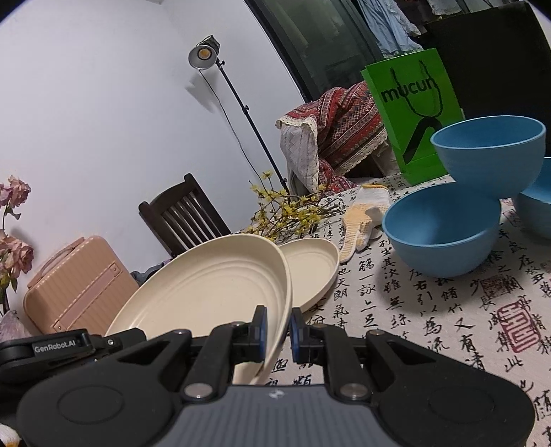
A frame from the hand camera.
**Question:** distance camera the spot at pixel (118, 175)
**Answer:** It's roughly 94.8 cm from the lens.

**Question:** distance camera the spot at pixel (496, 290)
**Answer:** It's roughly 20.5 cm from the lens.

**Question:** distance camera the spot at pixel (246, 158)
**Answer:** It's roughly 206.0 cm from the lens.

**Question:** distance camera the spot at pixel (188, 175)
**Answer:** It's roughly 132.1 cm from the lens.

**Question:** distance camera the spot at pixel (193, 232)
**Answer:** It's roughly 119.9 cm from the lens.

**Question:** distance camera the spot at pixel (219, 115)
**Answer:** It's roughly 191.1 cm from the lens.

